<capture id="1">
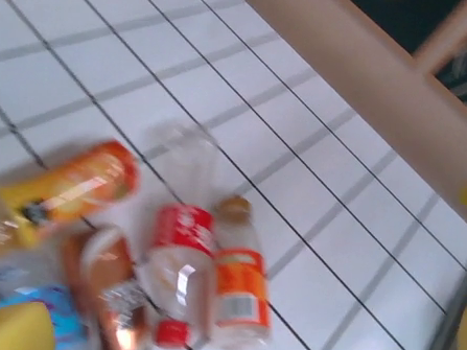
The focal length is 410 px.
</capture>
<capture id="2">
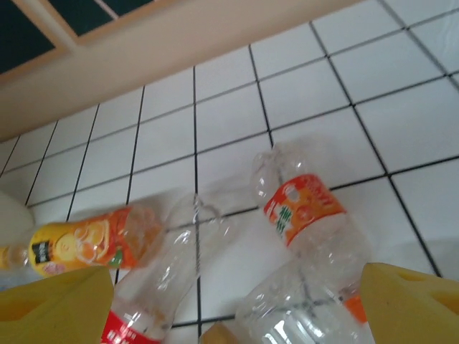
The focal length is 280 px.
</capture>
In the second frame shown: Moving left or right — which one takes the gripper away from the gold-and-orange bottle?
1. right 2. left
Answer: 1.
